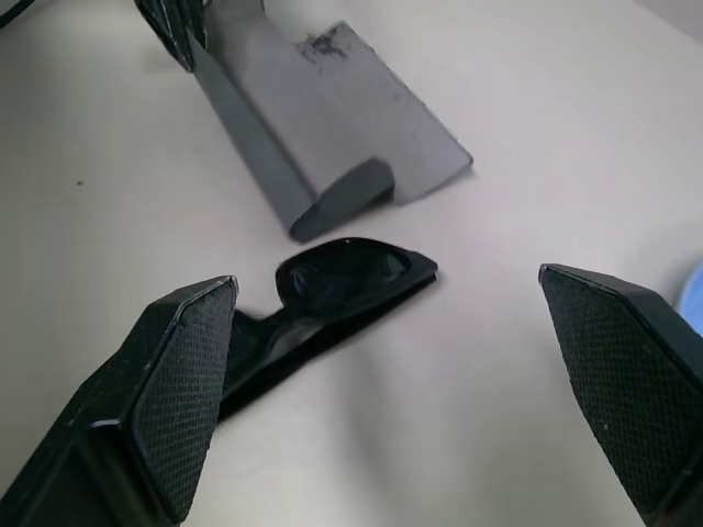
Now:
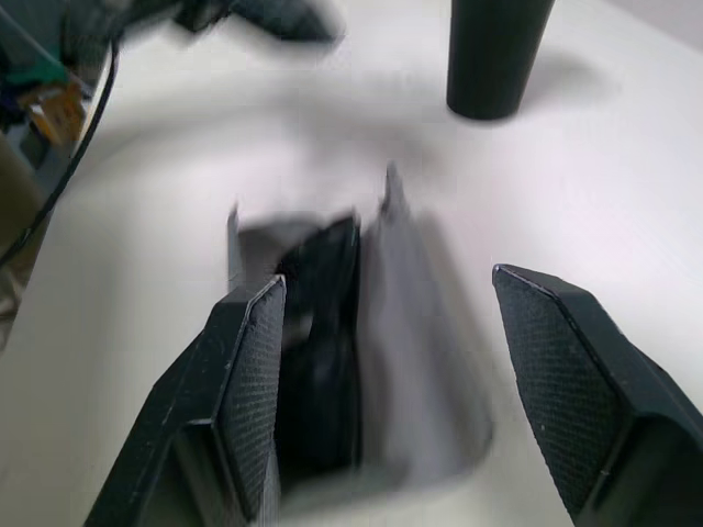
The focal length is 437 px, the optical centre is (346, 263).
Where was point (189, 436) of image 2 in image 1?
on the gripper
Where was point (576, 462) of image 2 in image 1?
on the gripper
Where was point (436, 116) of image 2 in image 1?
out of view
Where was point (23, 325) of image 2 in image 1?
out of view
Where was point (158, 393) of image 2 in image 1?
on the gripper
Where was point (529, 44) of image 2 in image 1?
out of view
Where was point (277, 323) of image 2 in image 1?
on the gripper
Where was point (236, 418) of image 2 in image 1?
on the gripper
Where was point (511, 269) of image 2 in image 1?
on the gripper
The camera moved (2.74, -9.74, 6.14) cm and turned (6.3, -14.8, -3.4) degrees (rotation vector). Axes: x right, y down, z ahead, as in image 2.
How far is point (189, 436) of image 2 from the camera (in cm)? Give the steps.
Same point in image 1: it moves with the camera, so can't triangulate
Estimated depth ≈ 5.9 cm
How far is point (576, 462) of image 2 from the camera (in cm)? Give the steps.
Same point in image 1: it moves with the camera, so can't triangulate
Estimated depth ≈ 6.8 cm
